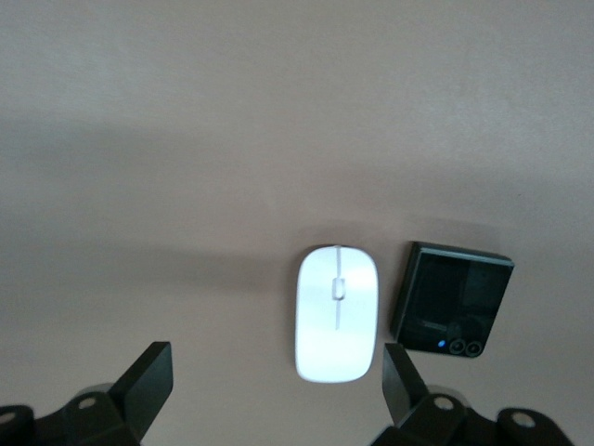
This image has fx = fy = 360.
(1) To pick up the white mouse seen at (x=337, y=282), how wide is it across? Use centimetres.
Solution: 5.7
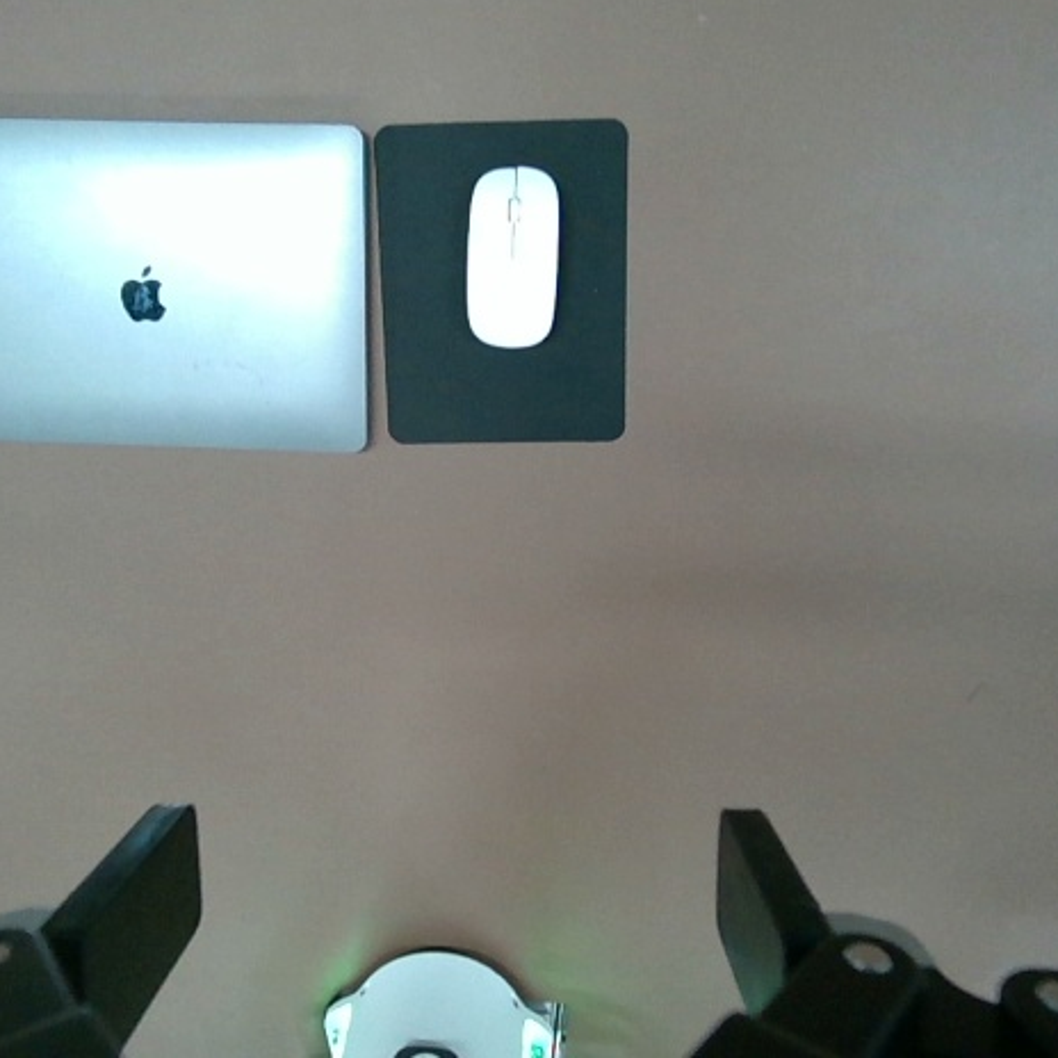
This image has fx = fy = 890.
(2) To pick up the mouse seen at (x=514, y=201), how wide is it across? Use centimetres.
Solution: 5.9
